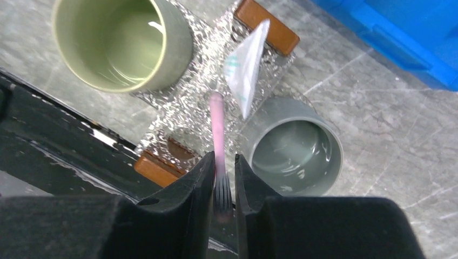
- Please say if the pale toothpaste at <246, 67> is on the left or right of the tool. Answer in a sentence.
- The pale toothpaste at <246, 67> lies to the gripper's right.
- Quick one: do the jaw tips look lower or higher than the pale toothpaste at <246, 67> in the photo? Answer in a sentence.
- The jaw tips are lower in the photo.
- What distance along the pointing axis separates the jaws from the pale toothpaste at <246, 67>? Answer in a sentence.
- The forward distance from the fingertips along the tool axis to the pale toothpaste at <246, 67> is 0.025 meters.
